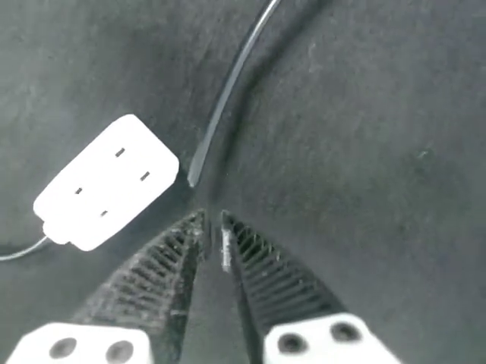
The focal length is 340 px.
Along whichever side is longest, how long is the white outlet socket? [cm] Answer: around 5.5 cm
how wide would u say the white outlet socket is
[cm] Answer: It measures about 3.0 cm.
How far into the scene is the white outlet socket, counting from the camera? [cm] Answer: Depth: 12.5 cm.
